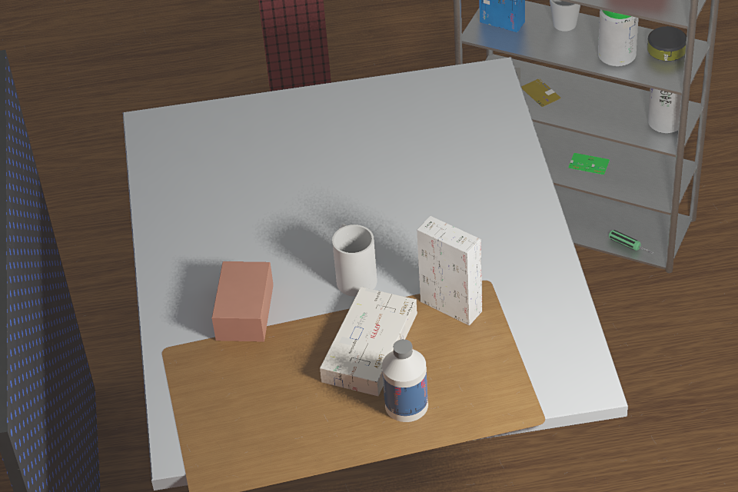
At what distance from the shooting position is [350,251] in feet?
9.785

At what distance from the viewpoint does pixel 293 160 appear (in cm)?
321.8

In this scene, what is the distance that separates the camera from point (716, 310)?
3.960 m

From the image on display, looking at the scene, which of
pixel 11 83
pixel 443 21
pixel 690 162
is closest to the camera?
pixel 11 83

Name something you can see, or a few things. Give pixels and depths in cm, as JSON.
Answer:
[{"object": "mug", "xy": [354, 259], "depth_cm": 290.2}]

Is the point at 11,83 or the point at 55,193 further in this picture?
the point at 55,193

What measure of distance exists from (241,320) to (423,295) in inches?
12.24

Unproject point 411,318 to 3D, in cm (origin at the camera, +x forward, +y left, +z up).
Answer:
(290.3, -7.1, -12.1)

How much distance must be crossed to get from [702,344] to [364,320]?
1267 millimetres

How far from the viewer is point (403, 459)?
371.3cm

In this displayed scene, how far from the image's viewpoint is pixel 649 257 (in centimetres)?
407.8

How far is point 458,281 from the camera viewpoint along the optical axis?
2.844 metres

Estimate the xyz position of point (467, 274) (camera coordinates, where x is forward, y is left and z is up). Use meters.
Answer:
(2.816, -0.160, -0.047)

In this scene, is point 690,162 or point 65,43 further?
point 65,43

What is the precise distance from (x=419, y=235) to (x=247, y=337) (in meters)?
0.337

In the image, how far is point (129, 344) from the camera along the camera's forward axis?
13.096ft

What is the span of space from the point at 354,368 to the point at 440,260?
225mm

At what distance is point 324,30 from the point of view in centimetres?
422.7
